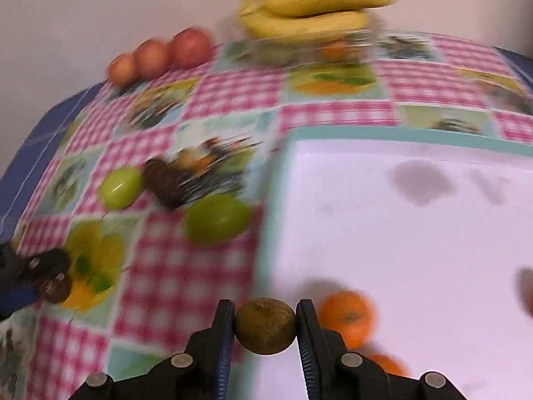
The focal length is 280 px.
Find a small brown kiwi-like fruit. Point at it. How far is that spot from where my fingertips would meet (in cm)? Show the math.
Where the fingertips would meet: at (264, 313), depth ≈ 12.9 cm
Small brown kiwi-like fruit: at (264, 325), depth ≈ 10.4 cm
Forward = object depth − fingertip depth = 10.4 − 12.9 = -2.5 cm
Right of the fingertips ≈ 0.0 cm
Down from the fingertips ≈ -0.2 cm
Total distance = √(forward² + right² + down²) = √((-2.5)² + 0.0² + (-0.2)²) = 2.5 cm
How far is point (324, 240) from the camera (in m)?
0.201
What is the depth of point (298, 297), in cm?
18.6
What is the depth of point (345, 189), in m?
0.218
